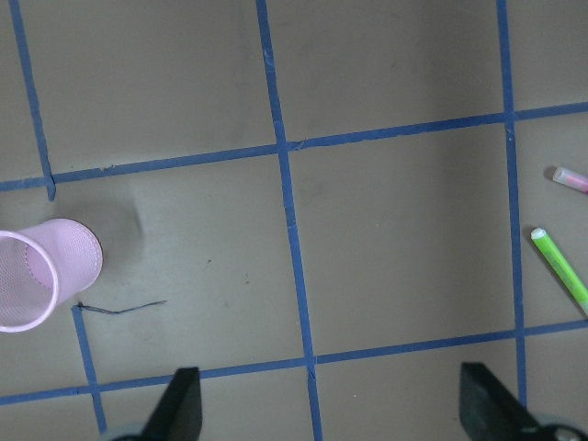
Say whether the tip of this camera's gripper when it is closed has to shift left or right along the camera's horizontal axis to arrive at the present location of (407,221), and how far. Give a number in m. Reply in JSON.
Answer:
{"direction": "right", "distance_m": 0.108}

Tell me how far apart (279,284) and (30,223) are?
0.273 meters

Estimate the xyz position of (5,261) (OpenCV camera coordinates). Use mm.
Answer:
(-280, 39, 411)

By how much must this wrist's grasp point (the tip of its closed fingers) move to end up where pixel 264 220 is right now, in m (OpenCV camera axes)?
(-0.046, -0.057, 0.297)

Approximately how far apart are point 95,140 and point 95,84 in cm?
5.5

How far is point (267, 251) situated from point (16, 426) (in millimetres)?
359

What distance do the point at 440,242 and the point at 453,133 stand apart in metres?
0.115

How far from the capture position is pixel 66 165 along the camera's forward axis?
44.5cm

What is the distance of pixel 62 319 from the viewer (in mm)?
471

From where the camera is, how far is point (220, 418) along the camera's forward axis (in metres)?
0.493

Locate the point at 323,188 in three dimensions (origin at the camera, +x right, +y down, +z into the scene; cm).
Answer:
(3.0, -3.4, 45.2)

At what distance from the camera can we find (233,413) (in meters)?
0.492

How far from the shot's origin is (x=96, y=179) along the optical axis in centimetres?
44.8

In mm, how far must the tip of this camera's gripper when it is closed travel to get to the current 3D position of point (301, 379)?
349

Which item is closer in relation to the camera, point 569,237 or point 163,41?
point 163,41

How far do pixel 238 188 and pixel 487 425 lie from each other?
0.359 metres

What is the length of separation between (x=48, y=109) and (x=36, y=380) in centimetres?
30.2

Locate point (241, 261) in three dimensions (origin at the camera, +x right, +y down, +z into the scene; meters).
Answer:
(-0.059, 0.044, 0.464)

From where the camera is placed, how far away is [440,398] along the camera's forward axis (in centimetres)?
49.2

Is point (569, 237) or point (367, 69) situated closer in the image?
point (367, 69)

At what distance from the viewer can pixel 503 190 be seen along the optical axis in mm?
455

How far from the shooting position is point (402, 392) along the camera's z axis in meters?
0.490

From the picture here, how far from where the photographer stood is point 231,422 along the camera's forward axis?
494 mm

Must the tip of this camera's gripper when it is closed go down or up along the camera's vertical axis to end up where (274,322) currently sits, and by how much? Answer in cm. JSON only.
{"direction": "down", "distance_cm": 5.5}

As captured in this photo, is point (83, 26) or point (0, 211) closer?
point (83, 26)
